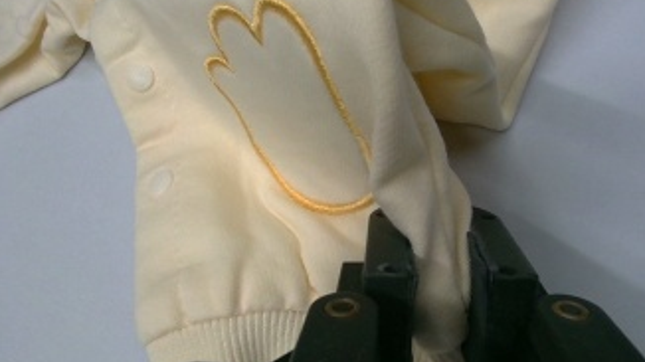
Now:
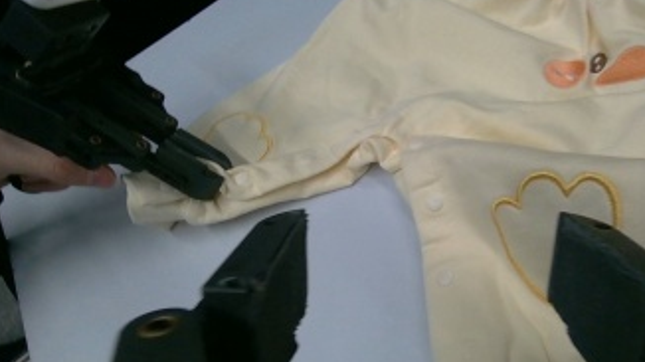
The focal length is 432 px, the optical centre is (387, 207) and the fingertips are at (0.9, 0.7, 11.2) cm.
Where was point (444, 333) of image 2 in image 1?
[151, 265]
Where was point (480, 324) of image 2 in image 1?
[203, 242]
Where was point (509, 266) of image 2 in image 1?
[253, 154]
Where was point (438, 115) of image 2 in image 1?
out of view
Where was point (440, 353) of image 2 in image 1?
[143, 297]
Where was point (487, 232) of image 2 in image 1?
[223, 111]
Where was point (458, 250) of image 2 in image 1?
[185, 144]
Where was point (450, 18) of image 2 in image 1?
out of view
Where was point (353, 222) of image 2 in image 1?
[61, 130]
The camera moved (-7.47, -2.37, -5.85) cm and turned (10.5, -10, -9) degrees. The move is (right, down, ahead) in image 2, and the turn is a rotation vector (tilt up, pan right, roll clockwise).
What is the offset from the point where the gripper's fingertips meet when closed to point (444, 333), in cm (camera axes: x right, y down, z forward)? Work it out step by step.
Match in image 1: (151, 265)
Lens distortion: small
Corrected for the turn = (151, 265) rotated by (-10.5, 10, 9) degrees = (223, 310)
Parallax in x = 223 − 444 = -221 px
Pixels from centre = 223 − 387 = -164 px
Depth = (focal length × move right − pixels from centre × move ahead) / parallax = (432 × (-7.47) − (-164) × (-5.85)) / (-221) = (-3227.04 − 959.4) / (-221) = -4186.44 / (-221) = 18.9 cm
Right of the camera = (x − centre x) × depth / focal length = (444 − 387) × 18.9 / 432 = 2.5 cm
Down from the camera = (y − centre y) × depth / focal length = (333 − 207) × 18.9 / 432 = 5.5 cm
Offset = (right, down, depth) − fingertips = (2.5, 5.5, 18.9) − (0.9, 0.7, 11.2) = (1.6, 4.8, 7.7) cm
Would closing now pinch that exact spot? no
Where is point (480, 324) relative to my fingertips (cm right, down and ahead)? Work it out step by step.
Match in image 1: (203, 242)
Lens distortion: small
Corrected for the turn = (203, 242) rotated by (-10.5, 10, 9) degrees = (274, 296)
Parallax in x = 274 − 480 = -206 px
Pixels from centre = 274 − 387 = -113 px
Depth = (focal length × move right − pixels from centre × move ahead) / parallax = (432 × (-7.47) − (-113) × (-5.85)) / (-206) = (-3227.04 − 661.05) / (-206) = -3888.09 / (-206) = 18.9 cm
Right of the camera = (x − centre x) × depth / focal length = (480 − 387) × 18.9 / 432 = 4.1 cm
Down from the camera = (y − centre y) × depth / focal length = (324 − 207) × 18.9 / 432 = 5.1 cm
Offset = (right, down, depth) − fingertips = (4.1, 5.1, 18.9) − (0.9, 0.7, 11.2) = (3.2, 4.4, 7.7) cm
Would closing now pinch that exact spot? no
